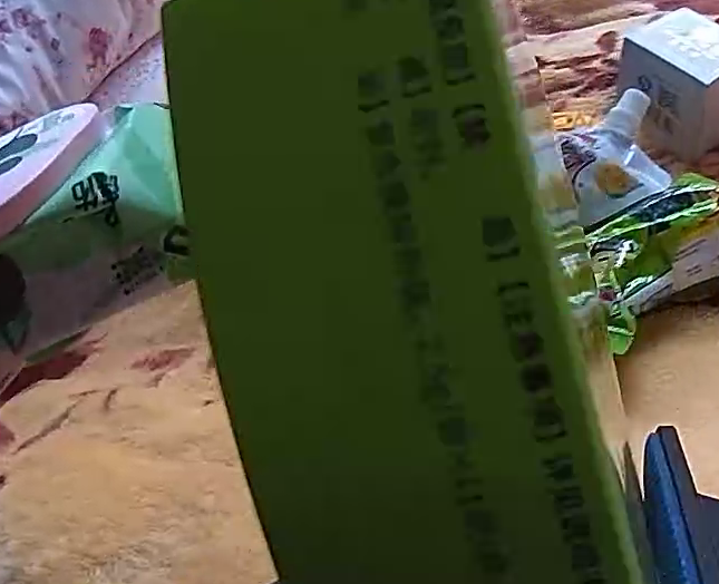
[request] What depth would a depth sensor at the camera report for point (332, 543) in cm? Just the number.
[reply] 6.4
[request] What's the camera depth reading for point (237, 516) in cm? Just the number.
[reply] 30.2
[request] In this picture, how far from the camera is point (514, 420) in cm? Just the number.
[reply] 5.7
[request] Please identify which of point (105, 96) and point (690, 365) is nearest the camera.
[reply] point (690, 365)
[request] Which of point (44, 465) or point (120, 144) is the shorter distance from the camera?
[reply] point (120, 144)
